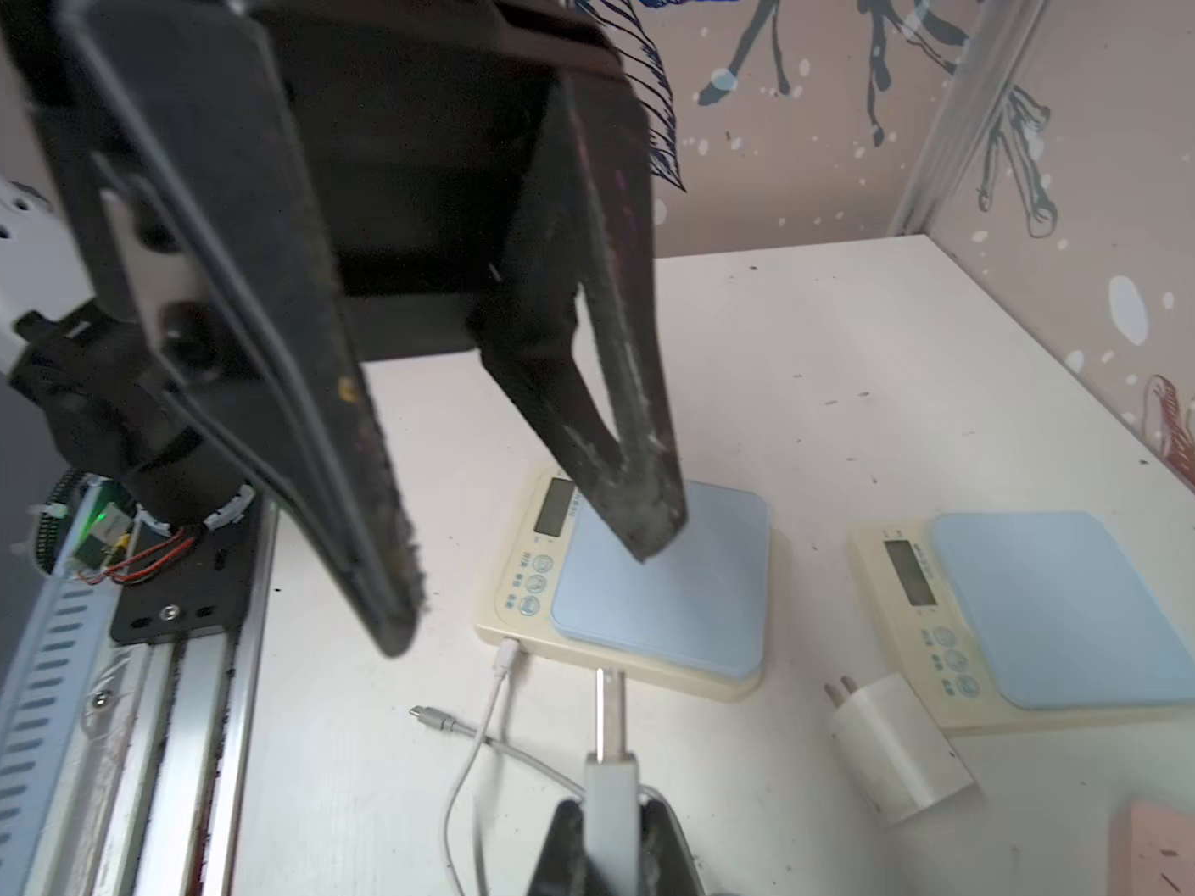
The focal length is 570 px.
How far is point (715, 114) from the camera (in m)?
0.605
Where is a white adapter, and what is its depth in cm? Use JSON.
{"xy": [904, 765], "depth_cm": 27.6}
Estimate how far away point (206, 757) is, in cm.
31.1
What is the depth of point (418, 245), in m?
0.123
